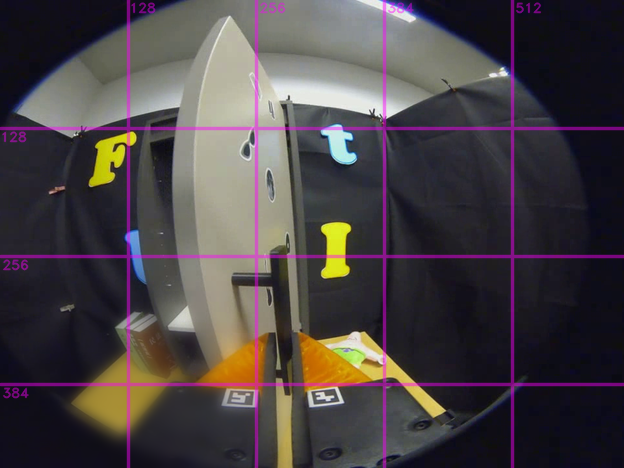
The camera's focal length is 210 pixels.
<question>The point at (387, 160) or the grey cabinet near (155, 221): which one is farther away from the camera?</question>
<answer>The point at (387, 160)</answer>
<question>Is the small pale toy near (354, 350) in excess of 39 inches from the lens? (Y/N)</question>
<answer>N</answer>
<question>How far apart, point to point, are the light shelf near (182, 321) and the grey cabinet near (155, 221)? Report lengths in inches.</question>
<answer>Roughly 12.8 inches</answer>
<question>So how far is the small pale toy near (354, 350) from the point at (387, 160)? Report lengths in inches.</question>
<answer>Roughly 41.1 inches</answer>
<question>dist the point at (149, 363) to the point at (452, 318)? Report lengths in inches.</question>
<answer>Roughly 47.2 inches</answer>
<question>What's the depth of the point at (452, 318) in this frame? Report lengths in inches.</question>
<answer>Roughly 27.9 inches</answer>
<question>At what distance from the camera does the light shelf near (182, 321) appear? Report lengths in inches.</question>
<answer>Roughly 18.0 inches</answer>
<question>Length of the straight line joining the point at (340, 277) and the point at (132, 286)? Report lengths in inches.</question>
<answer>Roughly 38.9 inches</answer>
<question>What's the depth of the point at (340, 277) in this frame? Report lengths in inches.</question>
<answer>Roughly 41.4 inches</answer>
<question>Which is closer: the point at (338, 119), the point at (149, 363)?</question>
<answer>The point at (149, 363)</answer>
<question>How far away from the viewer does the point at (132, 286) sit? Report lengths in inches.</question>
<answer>Roughly 24.8 inches</answer>
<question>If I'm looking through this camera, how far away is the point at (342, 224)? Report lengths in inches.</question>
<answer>Roughly 40.3 inches</answer>
